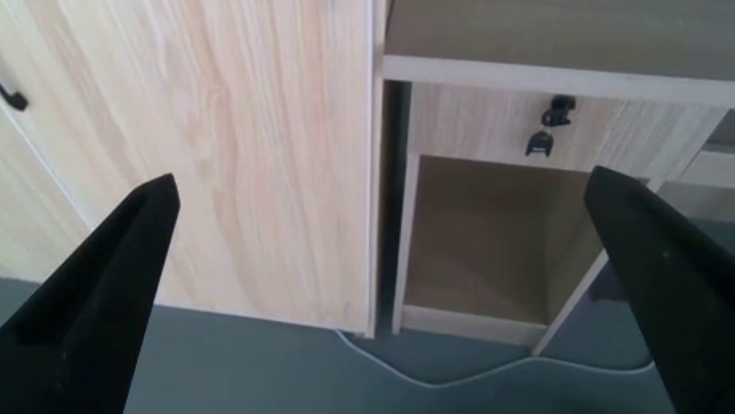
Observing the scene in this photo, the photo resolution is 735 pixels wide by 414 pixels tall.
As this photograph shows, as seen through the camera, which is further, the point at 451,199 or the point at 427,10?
the point at 451,199

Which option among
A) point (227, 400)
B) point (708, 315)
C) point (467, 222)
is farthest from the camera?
point (467, 222)

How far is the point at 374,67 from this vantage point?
506 mm

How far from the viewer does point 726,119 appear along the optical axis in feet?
1.838

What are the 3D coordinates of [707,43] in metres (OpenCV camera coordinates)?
(0.309, -0.149, 0.507)

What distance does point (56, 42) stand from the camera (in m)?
0.514

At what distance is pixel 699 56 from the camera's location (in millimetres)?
495

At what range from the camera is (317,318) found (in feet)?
3.110

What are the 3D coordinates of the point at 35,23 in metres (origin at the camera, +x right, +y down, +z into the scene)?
(-0.328, -0.181, 0.499)

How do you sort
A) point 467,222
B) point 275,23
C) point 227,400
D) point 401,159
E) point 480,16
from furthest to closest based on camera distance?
point 467,222, point 227,400, point 401,159, point 480,16, point 275,23

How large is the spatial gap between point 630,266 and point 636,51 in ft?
1.492

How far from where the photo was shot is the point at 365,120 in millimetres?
557

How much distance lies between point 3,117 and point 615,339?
1108 millimetres

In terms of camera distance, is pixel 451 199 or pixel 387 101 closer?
pixel 387 101

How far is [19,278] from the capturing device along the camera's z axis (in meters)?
0.992

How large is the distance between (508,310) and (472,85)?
1.890 ft

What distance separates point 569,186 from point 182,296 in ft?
2.350

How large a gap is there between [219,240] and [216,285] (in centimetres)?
14.8

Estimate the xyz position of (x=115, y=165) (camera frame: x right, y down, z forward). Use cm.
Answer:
(-32.5, -5.3, 66.0)

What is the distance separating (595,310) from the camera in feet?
3.672

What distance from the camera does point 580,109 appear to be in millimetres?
529

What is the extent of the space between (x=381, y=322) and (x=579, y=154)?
58.9 centimetres

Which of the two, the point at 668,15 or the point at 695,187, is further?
the point at 695,187
